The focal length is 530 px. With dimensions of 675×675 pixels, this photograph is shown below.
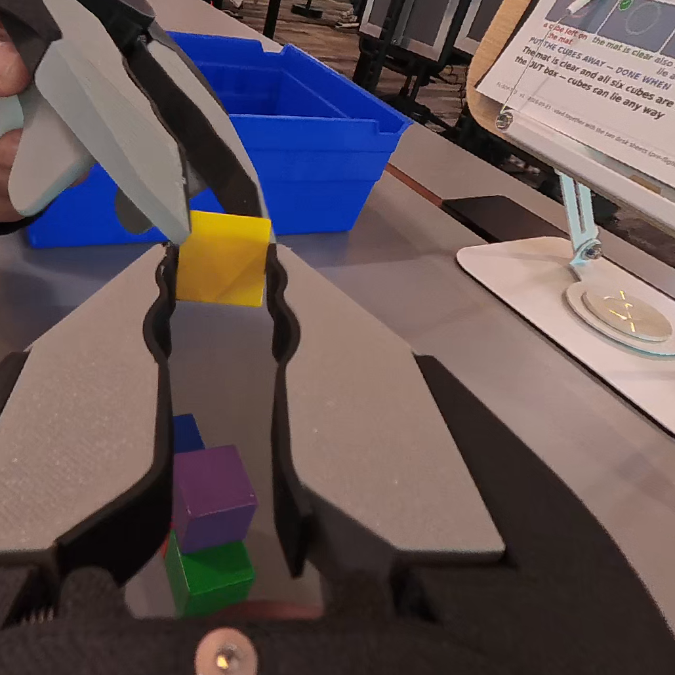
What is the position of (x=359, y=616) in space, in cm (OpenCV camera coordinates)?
(0.1, 2.9, 6.0)

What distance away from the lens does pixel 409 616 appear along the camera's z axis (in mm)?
70

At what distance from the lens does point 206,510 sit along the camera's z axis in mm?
176

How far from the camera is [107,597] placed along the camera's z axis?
56mm

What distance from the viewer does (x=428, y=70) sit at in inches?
107.07

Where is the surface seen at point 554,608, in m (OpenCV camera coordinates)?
(0.022, 0.029, 0.067)

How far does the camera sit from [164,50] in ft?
0.620

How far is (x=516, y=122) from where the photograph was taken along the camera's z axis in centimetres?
38.2

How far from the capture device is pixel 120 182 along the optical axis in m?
0.129

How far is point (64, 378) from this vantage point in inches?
3.18

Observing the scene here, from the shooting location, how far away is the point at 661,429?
1.259ft
